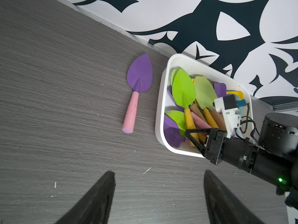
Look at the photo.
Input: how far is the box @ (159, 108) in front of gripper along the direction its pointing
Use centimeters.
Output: 21.5cm
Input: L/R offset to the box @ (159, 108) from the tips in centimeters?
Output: right 0.9cm
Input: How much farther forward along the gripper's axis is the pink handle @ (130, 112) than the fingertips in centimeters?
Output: 20.2cm
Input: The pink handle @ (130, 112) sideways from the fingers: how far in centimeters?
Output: left 6.1cm
